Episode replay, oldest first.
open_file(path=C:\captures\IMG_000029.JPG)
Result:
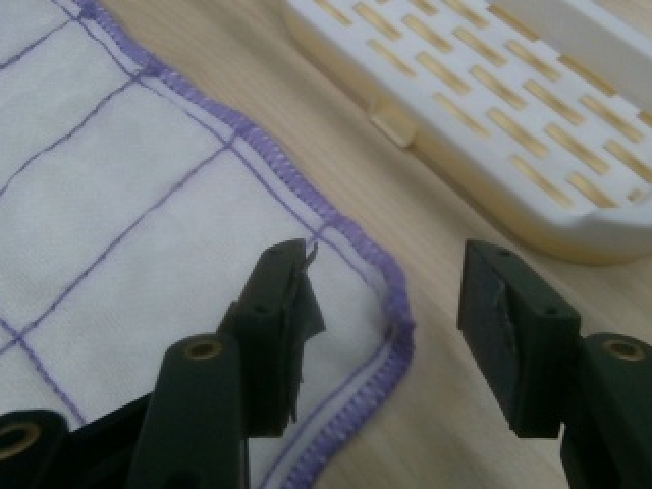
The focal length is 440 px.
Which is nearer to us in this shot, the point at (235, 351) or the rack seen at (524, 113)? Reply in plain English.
When the point at (235, 351) and the rack seen at (524, 113) are compared by distance to the camera, the closer is the point at (235, 351).
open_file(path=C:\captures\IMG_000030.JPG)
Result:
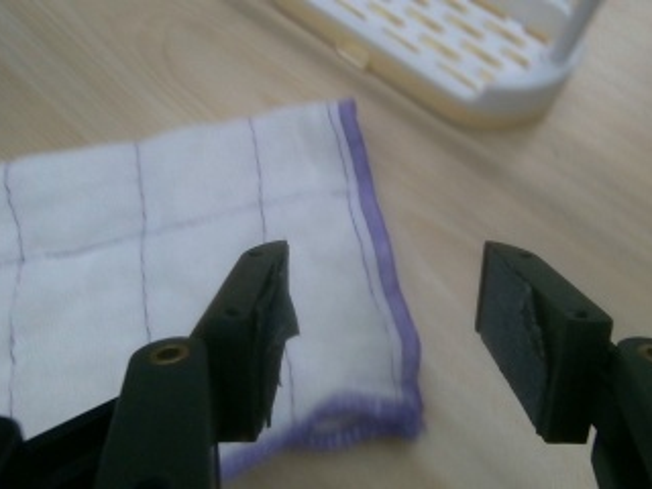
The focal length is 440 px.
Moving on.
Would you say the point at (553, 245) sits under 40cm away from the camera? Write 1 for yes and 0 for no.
1
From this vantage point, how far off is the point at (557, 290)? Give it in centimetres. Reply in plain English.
From the viewpoint of this photo, the point at (557, 290) is 7.6cm away.
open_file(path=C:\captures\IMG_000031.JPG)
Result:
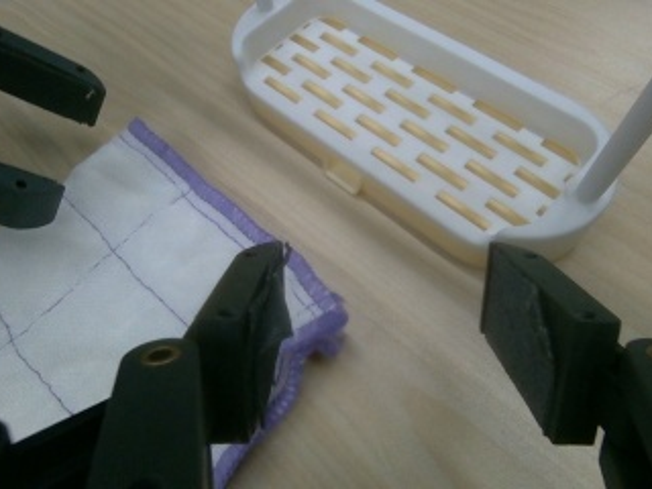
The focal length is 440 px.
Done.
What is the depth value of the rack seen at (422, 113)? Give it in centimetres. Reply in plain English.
Looking through the camera, the rack seen at (422, 113) is about 17.7cm away.
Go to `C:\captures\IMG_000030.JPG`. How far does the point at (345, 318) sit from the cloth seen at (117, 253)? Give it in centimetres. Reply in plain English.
Going straight from the cloth seen at (117, 253) to the point at (345, 318) covers 9.1cm.
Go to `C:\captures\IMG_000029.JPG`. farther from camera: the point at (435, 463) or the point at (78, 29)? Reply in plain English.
Of the point at (435, 463) and the point at (78, 29), the one sitting further away is the point at (78, 29).
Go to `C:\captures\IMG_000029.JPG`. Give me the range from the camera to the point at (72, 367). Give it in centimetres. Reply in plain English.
The point at (72, 367) appears at a camera distance of 12.6cm.
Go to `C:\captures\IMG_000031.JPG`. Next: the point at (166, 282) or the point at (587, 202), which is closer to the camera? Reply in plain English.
Of the point at (166, 282) and the point at (587, 202), the shallower in depth is the point at (587, 202).
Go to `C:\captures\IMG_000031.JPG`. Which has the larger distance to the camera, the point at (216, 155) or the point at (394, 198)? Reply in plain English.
Of the two, the point at (216, 155) and the point at (394, 198), the farther is the point at (216, 155).
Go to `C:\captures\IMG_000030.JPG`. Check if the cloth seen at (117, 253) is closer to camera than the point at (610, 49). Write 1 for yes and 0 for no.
1
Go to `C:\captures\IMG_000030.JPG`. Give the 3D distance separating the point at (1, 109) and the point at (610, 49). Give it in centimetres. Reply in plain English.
In the real scene, the point at (1, 109) and the point at (610, 49) are separated by 28.7cm, point to point.
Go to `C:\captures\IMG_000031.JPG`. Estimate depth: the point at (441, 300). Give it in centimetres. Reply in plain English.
The camera is separated from the point at (441, 300) by 15.4cm.
